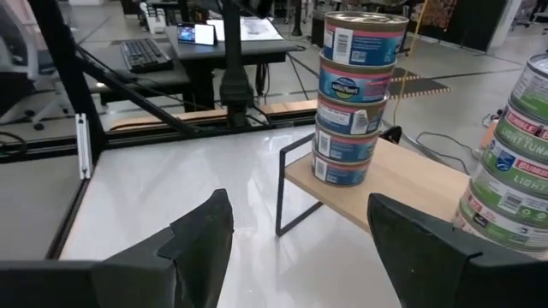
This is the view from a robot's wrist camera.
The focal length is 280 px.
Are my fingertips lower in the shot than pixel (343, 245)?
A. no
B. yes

A

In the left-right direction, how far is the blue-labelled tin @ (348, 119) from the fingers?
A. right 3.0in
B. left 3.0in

A

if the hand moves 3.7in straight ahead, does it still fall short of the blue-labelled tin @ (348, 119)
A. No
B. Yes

B

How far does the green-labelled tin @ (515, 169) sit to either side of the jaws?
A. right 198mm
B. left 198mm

A

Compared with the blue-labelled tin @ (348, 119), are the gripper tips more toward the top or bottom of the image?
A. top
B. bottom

B

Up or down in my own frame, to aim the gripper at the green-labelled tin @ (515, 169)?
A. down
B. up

A

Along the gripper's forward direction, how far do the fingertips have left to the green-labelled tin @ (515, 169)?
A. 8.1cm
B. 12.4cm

B

